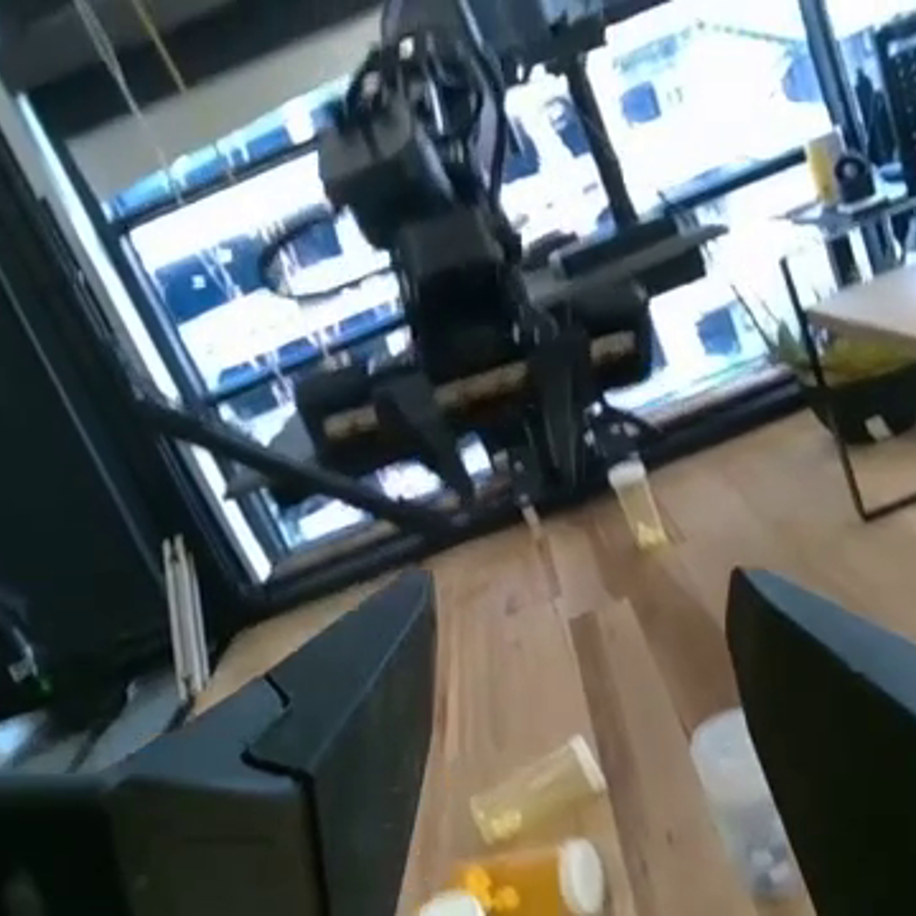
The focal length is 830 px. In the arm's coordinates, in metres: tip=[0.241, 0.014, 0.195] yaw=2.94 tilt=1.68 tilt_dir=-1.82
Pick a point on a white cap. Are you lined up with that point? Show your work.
White cap: pixel (578, 853)
Going straight down, the gripper lands: below the picture
Gap right in the picture ≈ -0.056 m
Gap up in the picture ≈ 0.178 m
Picture right, in the arm's axes = (cos(yaw), sin(yaw)) = (cos(2.94), sin(2.94)) = (-0.980, 0.200)
Picture up, in the arm's axes = (-sin(yaw), cos(yaw)) = (-0.200, -0.980)
Move = gap right × picture right + gap up × picture up = -0.056 × (-0.980, 0.200) + 0.178 × (-0.200, -0.980) = (0.019, -0.186) m
Target = tip + move = (0.241, 0.014) + (0.019, -0.186) = (0.260, -0.172) m
Length of the move = √(0.019² + (-0.186)²) = 0.187 m
Lined up (within 0.02 m)? 0.187 ≥ 0.02, so no
